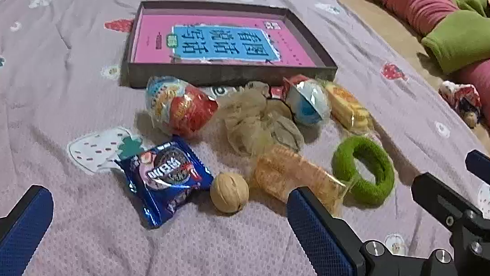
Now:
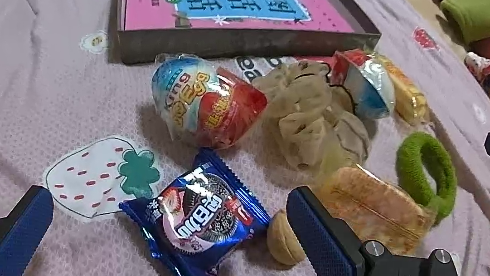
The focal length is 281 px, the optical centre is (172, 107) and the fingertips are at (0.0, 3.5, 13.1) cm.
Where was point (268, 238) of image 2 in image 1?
[210, 191]
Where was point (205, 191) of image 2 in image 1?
[169, 156]
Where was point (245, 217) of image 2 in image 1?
[195, 175]
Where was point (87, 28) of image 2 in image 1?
[107, 61]
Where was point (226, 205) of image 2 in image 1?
[183, 166]
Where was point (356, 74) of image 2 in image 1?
[293, 91]
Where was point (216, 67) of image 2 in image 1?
[187, 85]
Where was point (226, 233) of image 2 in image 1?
[180, 181]
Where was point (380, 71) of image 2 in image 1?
[315, 88]
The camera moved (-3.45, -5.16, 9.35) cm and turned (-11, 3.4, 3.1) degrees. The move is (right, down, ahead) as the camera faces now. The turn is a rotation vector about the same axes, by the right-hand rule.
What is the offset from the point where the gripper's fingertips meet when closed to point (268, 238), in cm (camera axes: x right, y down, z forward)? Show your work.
Same point in image 1: (210, 191)
Lens distortion: too large to triangulate
Depth by eye ≈ 14.1 cm
Right of the camera ≈ 5.4 cm
Down from the camera ≈ 7.5 cm
From the fingertips = (right, down, depth) - fingertips = (5.4, 7.5, 14.1) - (0.0, 3.5, 13.1) = (5.4, 4.0, 1.0) cm
Between the fingers? no
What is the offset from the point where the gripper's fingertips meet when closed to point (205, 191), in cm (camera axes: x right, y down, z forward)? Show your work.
Same point in image 1: (169, 156)
Lens distortion: small
With the camera's turn undone = (169, 156) rotated by (11, -3.4, -3.1) degrees = (154, 102)
Parallax in y = 102 - 191 = -89 px
Pixels from centre = 102 - 107 = -5 px
Depth = (focal length × move down - pixels from centre × move ahead) / parallax = (281 × (-5.16) - (-5) × 9.35) / (-89) = (-1449.96 - (-46.75)) / (-89) = -1403.21 / (-89) = 15.8 cm
Right of the camera ≈ 1.9 cm
Down from the camera ≈ 4.9 cm
From the fingertips = (right, down, depth) - fingertips = (1.9, 4.9, 15.8) - (0.0, 3.5, 13.1) = (1.9, 1.4, 2.7) cm
Between the fingers? no
